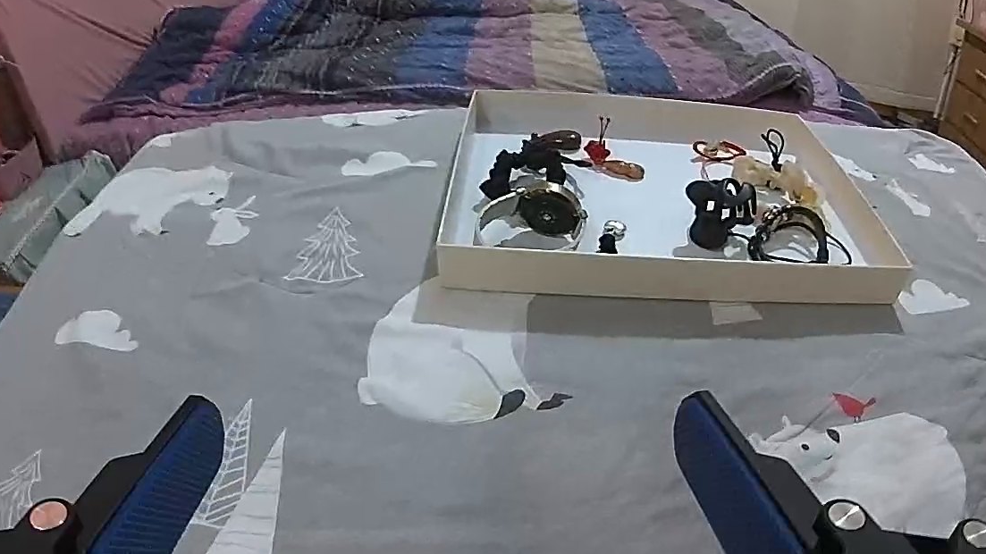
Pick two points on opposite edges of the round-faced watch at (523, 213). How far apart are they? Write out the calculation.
Actual size ≈ 7.3 cm
Endpoints: (480, 212), (586, 216)
Size in the image = sqrt((586 - 480)^2 + (216 - 212)^2) = 106 px
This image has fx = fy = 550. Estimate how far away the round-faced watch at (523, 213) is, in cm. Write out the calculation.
Depth = focal length * actual size / size in the image = 550 * 7.3 / 106 = 37.9 cm
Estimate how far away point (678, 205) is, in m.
0.398
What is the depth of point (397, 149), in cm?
48.5
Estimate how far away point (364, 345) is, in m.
0.308
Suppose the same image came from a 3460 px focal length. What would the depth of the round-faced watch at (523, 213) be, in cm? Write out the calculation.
Depth = focal length * actual size / size in the image = 3460 * 7.3 / 106 = 238.3 cm
